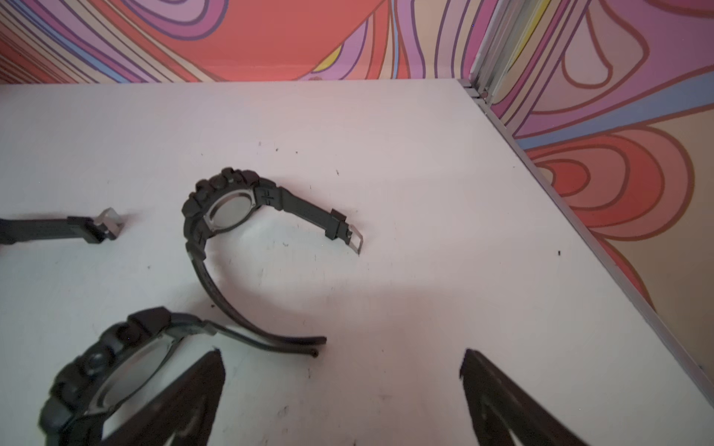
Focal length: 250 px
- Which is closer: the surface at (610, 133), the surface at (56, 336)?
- The surface at (56, 336)
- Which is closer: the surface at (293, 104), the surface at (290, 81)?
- The surface at (293, 104)
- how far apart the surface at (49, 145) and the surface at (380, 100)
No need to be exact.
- ~0.37 metres
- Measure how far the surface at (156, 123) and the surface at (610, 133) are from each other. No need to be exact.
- ~0.47 metres
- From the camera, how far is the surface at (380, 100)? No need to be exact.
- ~0.33 metres
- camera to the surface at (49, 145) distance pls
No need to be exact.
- ~0.26 metres
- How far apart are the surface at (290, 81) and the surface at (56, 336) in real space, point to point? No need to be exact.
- ~0.37 metres
